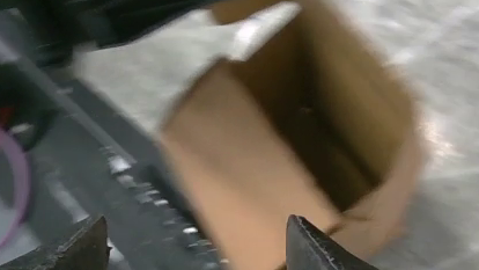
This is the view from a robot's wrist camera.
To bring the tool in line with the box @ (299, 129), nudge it right.
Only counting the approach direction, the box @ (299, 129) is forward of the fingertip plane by 13.8 centimetres.
